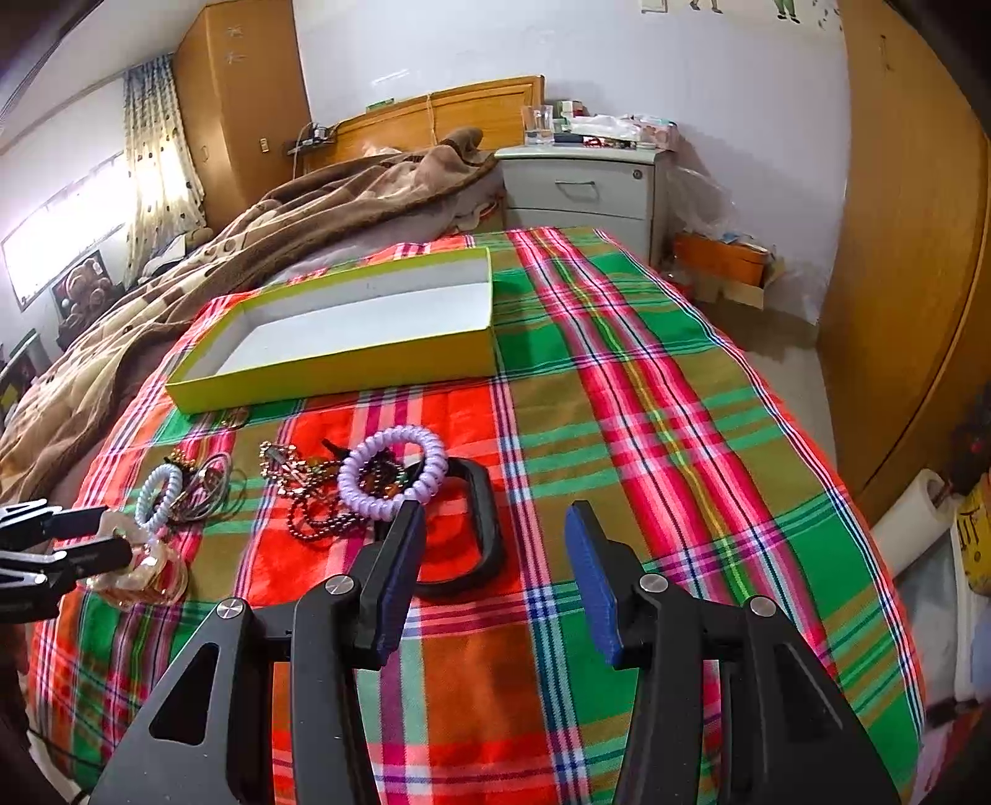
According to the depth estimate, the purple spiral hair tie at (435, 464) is 15.7cm from the camera.
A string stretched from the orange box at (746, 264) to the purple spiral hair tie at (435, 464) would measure 114.3cm.
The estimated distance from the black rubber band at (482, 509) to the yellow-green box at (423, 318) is 19.5cm.
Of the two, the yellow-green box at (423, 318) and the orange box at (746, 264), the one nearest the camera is the yellow-green box.
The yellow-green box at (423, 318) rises 3.1cm from the bed.
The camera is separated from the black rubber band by 15.0cm.
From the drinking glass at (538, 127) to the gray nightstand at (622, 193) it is 29.5cm.
